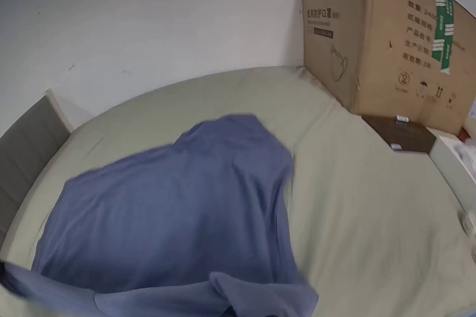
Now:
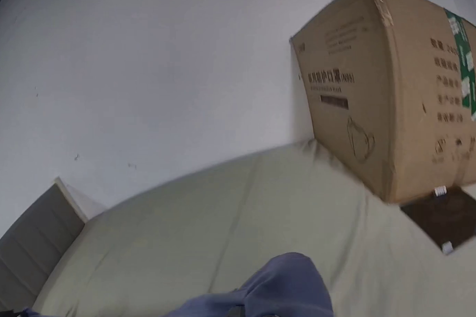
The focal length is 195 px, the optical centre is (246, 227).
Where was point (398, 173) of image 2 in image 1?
[363, 88]
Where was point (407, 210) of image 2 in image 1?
[366, 119]
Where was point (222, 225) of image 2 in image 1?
[208, 109]
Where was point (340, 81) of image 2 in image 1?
[330, 17]
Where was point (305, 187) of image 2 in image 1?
[284, 92]
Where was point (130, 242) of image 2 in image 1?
[121, 129]
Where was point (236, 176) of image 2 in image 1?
[224, 82]
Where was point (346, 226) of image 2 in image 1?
[312, 116]
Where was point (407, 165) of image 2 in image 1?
[371, 84]
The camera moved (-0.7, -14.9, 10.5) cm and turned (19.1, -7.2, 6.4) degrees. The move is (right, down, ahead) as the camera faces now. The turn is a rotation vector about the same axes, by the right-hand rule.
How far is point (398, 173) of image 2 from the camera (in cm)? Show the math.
In image 1: (363, 88)
Lens distortion: too large to triangulate
Depth by eye ≈ 32.9 cm
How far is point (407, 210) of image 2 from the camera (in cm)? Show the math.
In image 1: (366, 119)
Lens distortion: too large to triangulate
Depth by eye ≈ 34.5 cm
